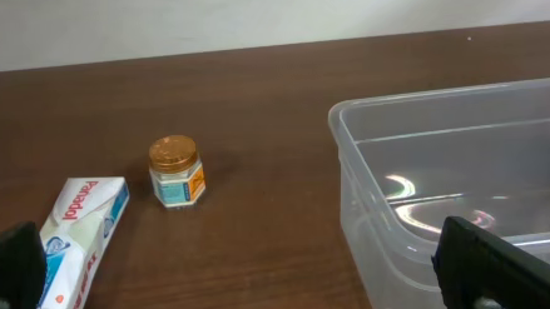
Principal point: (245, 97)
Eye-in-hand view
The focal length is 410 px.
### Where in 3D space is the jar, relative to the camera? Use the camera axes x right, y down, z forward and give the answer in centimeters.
(-5.5, 5.0, 32.2)

